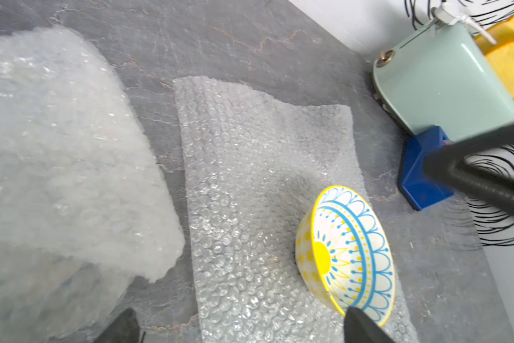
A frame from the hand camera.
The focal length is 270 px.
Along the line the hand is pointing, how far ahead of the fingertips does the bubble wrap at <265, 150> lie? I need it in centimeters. 21.1 centimeters.
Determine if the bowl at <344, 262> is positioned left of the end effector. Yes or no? No.
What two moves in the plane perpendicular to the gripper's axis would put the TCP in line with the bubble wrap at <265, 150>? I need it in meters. Right: 0.028 meters, down: 0.035 meters.
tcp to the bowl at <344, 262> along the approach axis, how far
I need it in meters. 0.142 meters.
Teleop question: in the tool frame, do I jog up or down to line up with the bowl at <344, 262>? Down.
